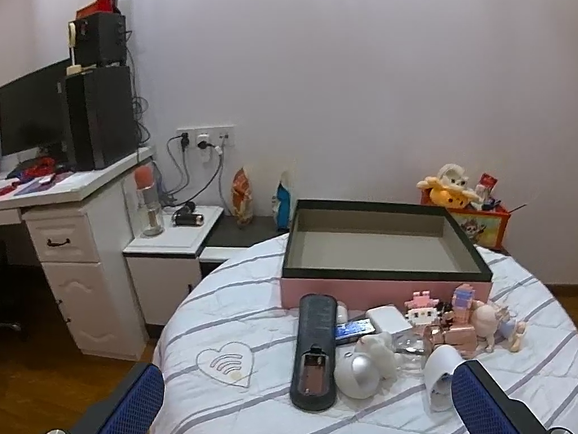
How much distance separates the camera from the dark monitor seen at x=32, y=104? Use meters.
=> Somewhere near 1.077 meters.
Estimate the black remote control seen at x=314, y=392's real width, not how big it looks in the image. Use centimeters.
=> I'd say 4.1 centimeters.
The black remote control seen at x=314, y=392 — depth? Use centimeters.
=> It's about 32.2 centimeters away.
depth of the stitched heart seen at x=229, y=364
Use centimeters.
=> Estimated at 36.1 centimeters.
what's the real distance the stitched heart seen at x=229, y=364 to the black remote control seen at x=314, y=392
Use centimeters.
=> Close to 10.0 centimeters.
